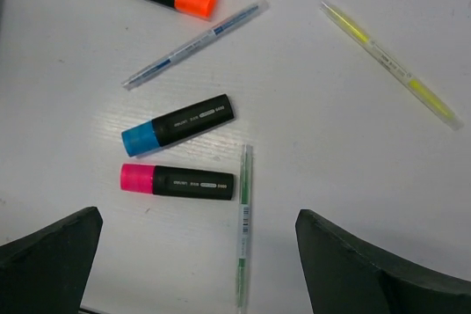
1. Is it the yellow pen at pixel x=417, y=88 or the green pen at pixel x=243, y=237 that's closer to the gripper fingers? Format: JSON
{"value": "green pen"}
